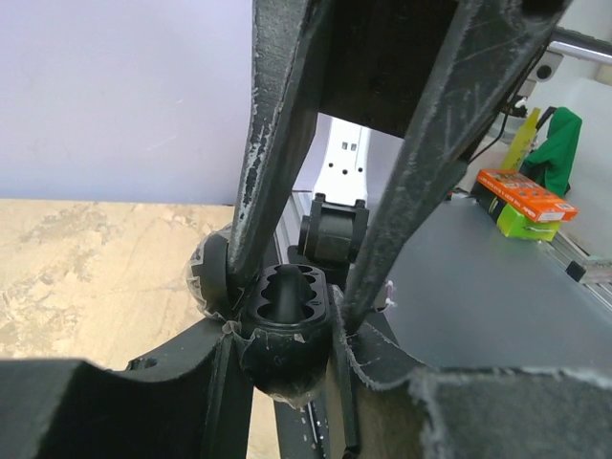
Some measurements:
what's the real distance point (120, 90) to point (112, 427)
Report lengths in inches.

26.4

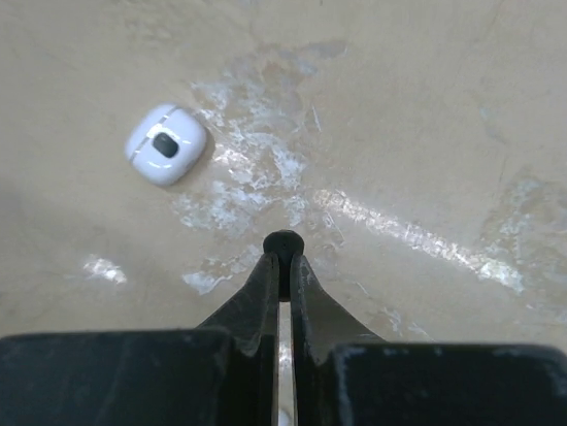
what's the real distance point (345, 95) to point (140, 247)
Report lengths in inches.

7.1

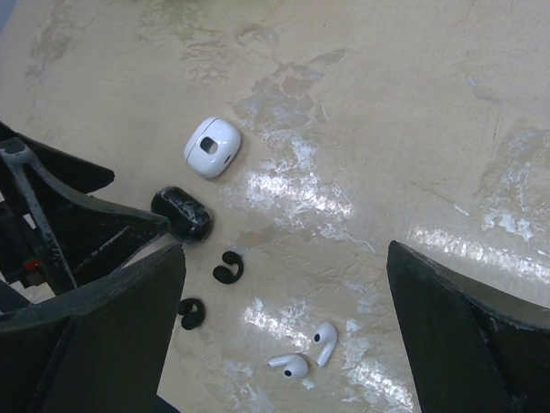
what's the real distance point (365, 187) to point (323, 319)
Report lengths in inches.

4.1

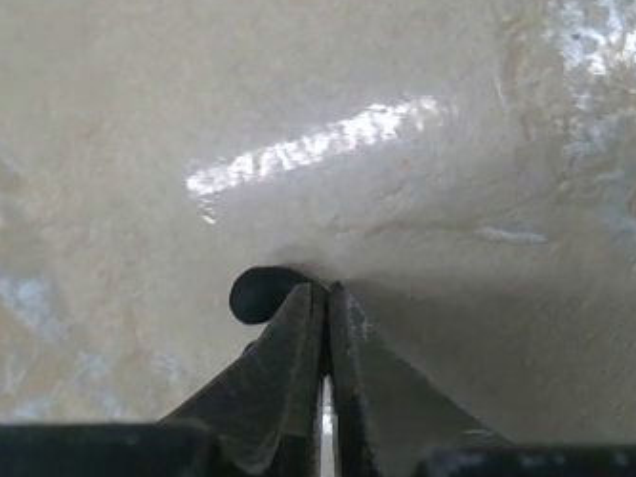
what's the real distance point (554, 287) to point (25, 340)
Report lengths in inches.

5.5

